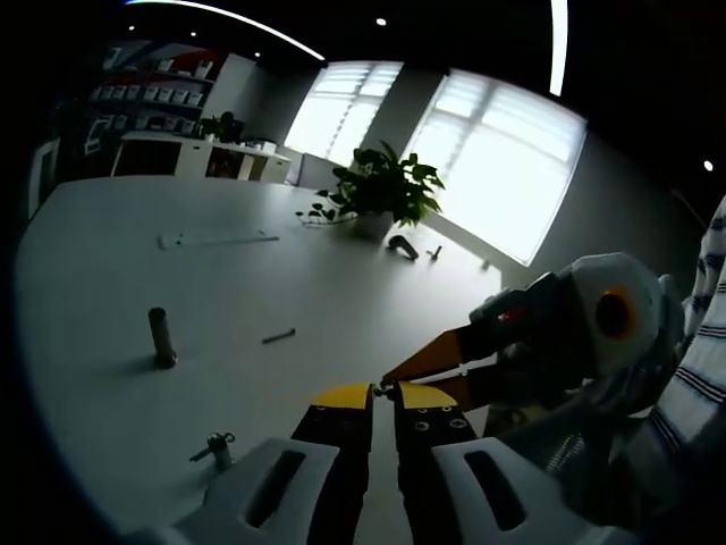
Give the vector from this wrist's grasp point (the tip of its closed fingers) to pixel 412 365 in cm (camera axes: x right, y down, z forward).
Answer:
(1.4, -1.1, 0.9)

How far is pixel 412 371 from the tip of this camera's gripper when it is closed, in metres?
0.018

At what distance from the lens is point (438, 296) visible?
2.203ft

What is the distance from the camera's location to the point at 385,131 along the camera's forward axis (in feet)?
8.301

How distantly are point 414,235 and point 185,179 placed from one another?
1.176 meters

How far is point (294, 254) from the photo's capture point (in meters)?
0.510

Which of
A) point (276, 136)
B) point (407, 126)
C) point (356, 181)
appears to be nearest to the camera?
point (356, 181)

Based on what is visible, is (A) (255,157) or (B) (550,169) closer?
(B) (550,169)

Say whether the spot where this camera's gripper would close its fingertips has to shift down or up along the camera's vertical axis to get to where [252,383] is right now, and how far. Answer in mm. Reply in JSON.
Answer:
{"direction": "down", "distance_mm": 53}

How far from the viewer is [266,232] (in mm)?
550

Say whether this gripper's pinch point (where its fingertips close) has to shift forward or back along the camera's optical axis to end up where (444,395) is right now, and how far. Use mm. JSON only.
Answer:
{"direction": "back", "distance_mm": 21}

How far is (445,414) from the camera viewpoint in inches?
3.00

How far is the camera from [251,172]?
2.809 metres

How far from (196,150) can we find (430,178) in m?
2.570

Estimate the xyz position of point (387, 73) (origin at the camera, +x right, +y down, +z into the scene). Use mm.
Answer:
(110, -2919, 2513)

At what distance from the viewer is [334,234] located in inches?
29.71

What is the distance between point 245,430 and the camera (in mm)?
163

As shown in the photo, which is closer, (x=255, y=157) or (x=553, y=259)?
(x=553, y=259)

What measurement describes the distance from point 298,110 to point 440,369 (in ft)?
15.150

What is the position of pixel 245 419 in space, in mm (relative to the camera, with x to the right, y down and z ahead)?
(-127, 134, 173)

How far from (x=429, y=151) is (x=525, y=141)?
110.7 cm

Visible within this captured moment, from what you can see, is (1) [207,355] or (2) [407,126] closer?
(1) [207,355]

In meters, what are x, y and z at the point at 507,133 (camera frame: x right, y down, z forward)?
(1.365, -1.542, 1.964)

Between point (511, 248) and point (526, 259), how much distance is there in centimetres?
20.6

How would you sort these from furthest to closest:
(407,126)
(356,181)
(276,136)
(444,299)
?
(276,136), (407,126), (356,181), (444,299)

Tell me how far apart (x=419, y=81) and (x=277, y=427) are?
10.961ft

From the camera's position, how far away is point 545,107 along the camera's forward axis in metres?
1.661
